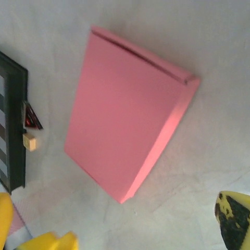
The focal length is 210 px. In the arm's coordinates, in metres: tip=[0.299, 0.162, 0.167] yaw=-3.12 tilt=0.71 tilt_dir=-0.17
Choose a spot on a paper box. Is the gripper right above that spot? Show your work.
Paper box: pixel (123, 109)
Spot straight below the gripper: (213, 119)
Gap right in the image ≈ -0.089 m
Gap up in the image ≈ 0.004 m
Image right, in the arm's axes = (cos(yaw), sin(yaw)) = (cos(-3.12), sin(-3.12)) = (-1.000, -0.022)
Image up, in the arm's axes = (-sin(yaw), cos(yaw)) = (0.022, -1.000)
Move = gap right × image right + gap up × image up = -0.089 × (-1.000, -0.022) + 0.004 × (0.022, -1.000) = (0.089, -0.002) m
Target = tip + move = (0.299, 0.162) + (0.089, -0.002) = (0.388, 0.160) m
Distance to move = √(0.089² + (-0.002)²) = 0.089 m
Lined up (within 0.02 m)? 0.089 ≥ 0.02, so no
